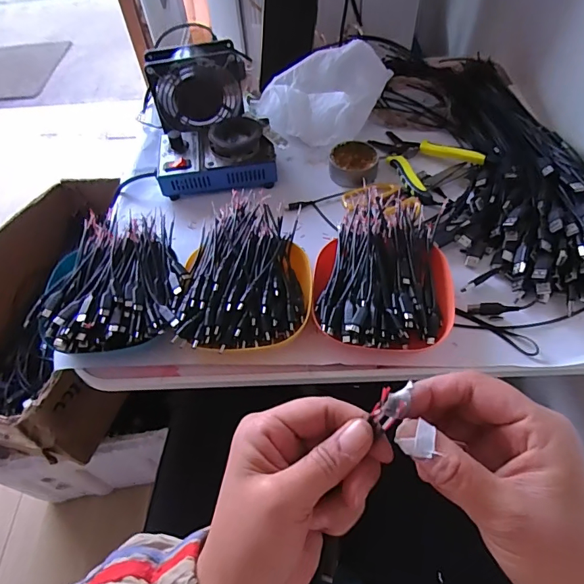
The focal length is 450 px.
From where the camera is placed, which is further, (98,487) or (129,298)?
(98,487)

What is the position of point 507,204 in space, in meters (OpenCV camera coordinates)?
(0.243, -0.099, 0.508)

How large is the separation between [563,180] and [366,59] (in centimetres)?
28.7

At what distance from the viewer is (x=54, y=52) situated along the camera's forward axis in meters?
1.88

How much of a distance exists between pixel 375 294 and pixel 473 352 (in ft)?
0.37

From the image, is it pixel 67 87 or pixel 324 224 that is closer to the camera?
pixel 324 224

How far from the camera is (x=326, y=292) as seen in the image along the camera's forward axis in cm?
44.5

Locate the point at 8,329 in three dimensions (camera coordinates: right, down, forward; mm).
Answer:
(-479, 64, 763)

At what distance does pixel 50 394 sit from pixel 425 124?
0.61m

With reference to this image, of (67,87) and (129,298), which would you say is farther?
(67,87)

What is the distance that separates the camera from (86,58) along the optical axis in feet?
5.89

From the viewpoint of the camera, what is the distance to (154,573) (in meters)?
0.24

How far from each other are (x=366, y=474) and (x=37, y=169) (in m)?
1.55

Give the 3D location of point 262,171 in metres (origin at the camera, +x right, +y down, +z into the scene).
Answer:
(-0.037, -0.153, 0.573)

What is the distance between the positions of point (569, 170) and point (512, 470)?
1.449 ft

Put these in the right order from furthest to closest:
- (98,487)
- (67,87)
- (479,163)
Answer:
(67,87) → (98,487) → (479,163)

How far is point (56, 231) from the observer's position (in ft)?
2.72

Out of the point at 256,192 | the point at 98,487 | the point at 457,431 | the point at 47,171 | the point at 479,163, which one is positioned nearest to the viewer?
the point at 457,431

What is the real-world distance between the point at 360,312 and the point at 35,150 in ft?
4.95

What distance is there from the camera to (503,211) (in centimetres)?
50.5

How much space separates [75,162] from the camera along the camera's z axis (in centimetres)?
147.2

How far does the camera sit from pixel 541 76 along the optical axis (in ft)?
2.15

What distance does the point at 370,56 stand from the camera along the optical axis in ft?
1.94
